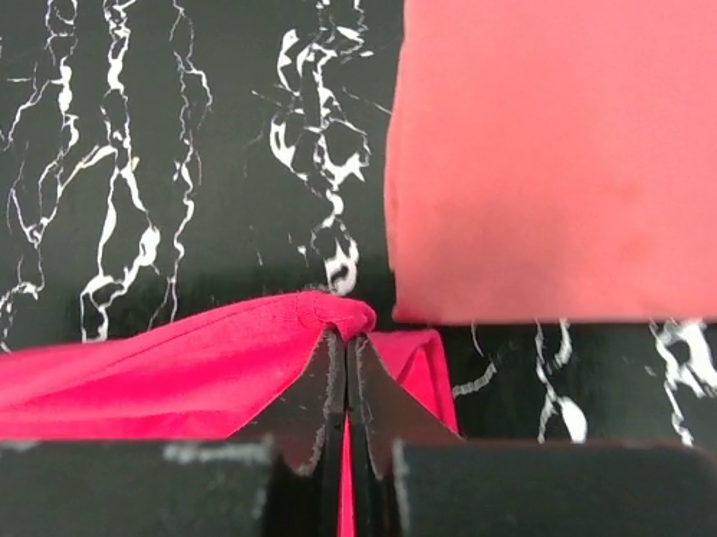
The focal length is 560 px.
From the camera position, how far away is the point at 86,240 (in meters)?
0.30

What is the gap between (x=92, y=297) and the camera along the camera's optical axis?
11.71 inches

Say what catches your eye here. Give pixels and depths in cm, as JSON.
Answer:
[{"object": "salmon pink shirt", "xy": [604, 122], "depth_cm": 22.1}]

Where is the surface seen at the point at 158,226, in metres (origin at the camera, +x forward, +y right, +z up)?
(0.298, -0.106, 0.023)

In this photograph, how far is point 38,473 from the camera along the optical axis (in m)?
0.03

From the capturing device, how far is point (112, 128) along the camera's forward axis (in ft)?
1.04

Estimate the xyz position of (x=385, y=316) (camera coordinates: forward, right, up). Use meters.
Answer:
(0.265, 0.013, -0.023)

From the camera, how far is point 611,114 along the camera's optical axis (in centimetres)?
22.0

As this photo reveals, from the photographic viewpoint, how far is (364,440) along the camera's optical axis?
79 mm

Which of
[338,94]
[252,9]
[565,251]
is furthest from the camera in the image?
[252,9]

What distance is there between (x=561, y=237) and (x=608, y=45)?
0.262 ft

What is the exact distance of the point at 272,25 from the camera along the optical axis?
30.9 centimetres

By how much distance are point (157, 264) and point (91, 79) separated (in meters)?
0.12

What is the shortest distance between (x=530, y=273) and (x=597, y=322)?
4.8 cm

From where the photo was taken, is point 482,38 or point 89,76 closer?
point 482,38

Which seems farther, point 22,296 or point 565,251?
point 22,296

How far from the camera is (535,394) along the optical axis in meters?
0.25

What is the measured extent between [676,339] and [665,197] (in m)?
0.07
